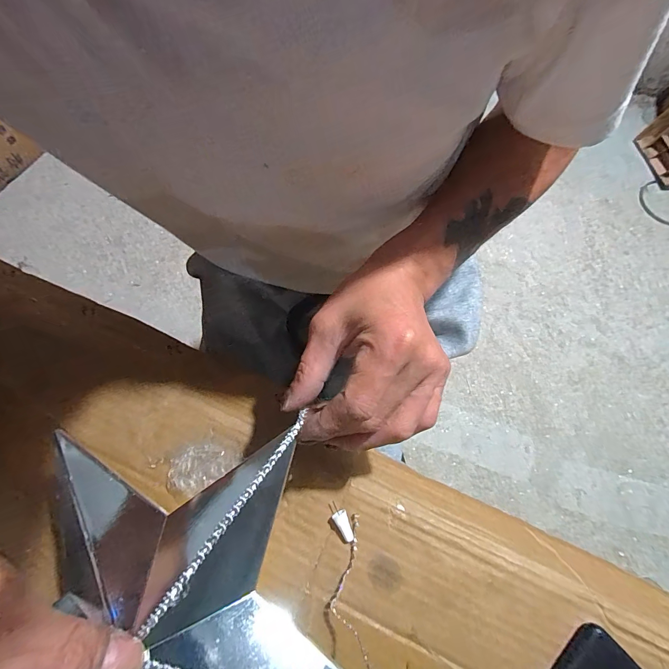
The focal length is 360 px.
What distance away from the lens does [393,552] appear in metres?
0.286

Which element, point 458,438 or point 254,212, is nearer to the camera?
point 254,212

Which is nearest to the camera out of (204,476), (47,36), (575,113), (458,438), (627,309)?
(47,36)

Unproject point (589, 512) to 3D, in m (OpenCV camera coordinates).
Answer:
(0.696, 0.485, 0.995)

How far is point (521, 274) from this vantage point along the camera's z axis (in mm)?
1182

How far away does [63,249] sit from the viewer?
3.846ft

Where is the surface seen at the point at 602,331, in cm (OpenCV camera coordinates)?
(84.2, -1.1, 114.6)

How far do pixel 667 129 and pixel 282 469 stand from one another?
170.5 cm

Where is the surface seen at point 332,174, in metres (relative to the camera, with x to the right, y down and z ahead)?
(-0.001, -0.097, 0.220)

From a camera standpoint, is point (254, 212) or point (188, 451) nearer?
point (254, 212)

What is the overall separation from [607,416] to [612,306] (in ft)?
1.162

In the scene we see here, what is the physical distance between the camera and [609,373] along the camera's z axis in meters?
1.106

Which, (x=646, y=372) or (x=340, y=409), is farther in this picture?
(x=646, y=372)

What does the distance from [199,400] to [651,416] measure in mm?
1313

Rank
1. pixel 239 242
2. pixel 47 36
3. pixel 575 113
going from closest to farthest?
pixel 47 36, pixel 575 113, pixel 239 242

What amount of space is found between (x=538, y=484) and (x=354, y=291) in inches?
40.94

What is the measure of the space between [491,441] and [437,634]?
2.824 feet

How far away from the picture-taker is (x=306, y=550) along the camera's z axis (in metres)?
0.288

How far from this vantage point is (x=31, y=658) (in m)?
0.149

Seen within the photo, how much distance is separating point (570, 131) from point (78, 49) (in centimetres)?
29.0

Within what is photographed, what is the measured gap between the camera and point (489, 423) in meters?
1.057

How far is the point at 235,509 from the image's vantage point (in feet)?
0.703

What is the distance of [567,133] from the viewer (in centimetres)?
24.9
